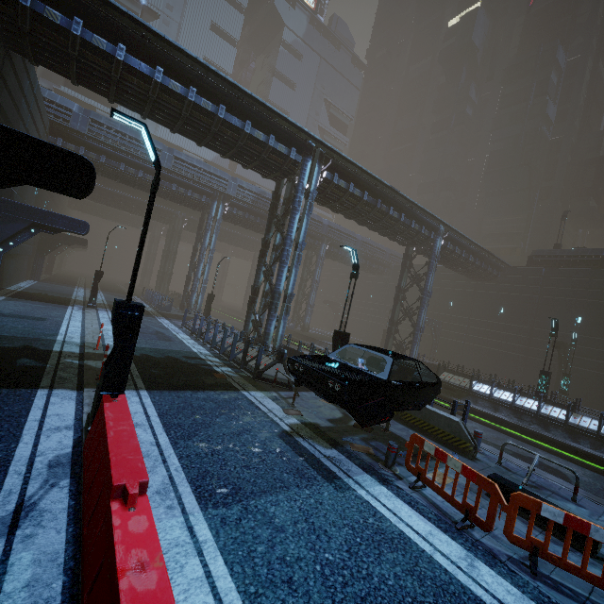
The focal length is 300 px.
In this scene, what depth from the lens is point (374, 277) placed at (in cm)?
4644

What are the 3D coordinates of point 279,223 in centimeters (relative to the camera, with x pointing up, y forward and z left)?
(457, 1753, 129)

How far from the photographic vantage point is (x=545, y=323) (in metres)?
28.8

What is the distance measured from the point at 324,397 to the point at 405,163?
70.4 meters

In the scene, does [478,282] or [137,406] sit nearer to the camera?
[137,406]

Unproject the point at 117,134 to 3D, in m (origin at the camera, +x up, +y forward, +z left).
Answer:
(13.00, 23.44, 14.32)

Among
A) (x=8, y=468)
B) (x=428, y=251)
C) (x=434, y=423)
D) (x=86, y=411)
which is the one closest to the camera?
(x=8, y=468)

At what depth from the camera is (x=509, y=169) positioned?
44.7 metres

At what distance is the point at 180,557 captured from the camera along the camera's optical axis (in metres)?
3.48

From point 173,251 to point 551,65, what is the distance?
60589 mm

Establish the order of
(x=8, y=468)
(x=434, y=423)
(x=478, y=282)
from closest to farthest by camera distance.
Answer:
(x=8, y=468) < (x=434, y=423) < (x=478, y=282)

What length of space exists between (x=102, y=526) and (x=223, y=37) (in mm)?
68824

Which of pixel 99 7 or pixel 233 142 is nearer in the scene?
pixel 99 7

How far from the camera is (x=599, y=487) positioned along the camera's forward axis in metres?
11.3

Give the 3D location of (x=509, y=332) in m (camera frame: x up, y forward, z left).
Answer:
(-3.15, 31.05, -21.30)

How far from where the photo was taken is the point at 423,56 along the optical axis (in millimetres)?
66125

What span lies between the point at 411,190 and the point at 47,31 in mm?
63045

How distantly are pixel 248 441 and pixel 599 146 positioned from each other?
60.9 m

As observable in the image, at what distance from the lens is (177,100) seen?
42.4ft

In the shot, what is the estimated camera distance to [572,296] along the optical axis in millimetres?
27453

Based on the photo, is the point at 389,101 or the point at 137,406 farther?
the point at 389,101

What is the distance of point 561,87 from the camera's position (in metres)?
44.5

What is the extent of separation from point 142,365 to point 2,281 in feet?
56.2
